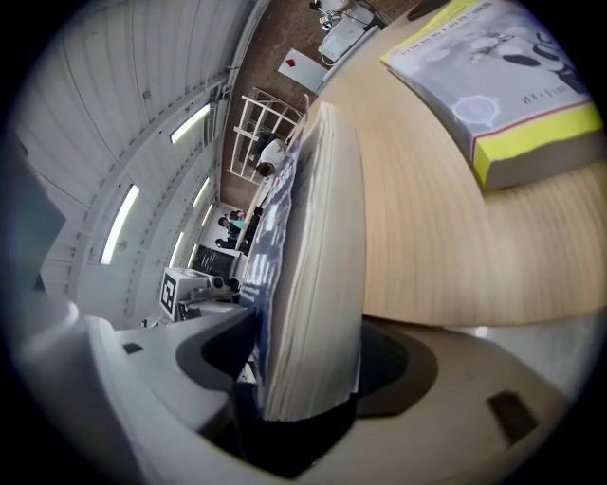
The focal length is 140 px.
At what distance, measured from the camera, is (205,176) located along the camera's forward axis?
15.597 ft

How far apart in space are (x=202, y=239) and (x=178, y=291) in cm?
633.6

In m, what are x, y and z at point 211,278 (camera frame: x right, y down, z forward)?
(-0.154, 0.062, 0.215)

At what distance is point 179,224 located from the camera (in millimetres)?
4135

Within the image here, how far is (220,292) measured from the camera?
0.21m

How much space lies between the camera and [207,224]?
17.135 ft

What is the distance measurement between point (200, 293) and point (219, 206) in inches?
254.30

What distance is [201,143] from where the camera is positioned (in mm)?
3138

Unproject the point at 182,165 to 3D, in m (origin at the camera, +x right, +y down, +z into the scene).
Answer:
(-3.152, -2.003, 2.808)

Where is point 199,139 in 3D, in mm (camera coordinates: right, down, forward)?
(-2880, -2850, 2950)

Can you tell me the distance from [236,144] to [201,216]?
319.8cm

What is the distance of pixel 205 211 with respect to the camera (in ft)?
16.59

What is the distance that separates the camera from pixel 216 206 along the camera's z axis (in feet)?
17.79

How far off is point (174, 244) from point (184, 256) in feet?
2.21

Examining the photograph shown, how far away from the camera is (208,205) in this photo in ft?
16.75

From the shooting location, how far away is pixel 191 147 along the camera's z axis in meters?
2.76
